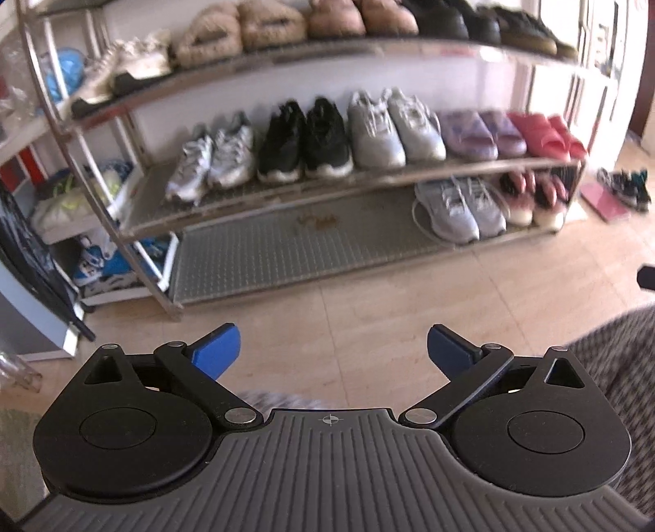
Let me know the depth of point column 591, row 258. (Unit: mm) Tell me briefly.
Point column 591, row 258 appears at a camera distance of 738 mm.
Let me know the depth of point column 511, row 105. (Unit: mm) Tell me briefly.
Point column 511, row 105 appears at a camera distance of 748 mm.
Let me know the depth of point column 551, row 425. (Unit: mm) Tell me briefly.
Point column 551, row 425 appears at a camera distance of 47 mm.
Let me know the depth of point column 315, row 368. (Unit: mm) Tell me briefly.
Point column 315, row 368 appears at a camera distance of 636 mm.
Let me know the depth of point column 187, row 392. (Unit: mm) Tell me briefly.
Point column 187, row 392 appears at a camera distance of 69 mm.
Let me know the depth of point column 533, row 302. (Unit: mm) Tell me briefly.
Point column 533, row 302 appears at a camera distance of 677 mm.
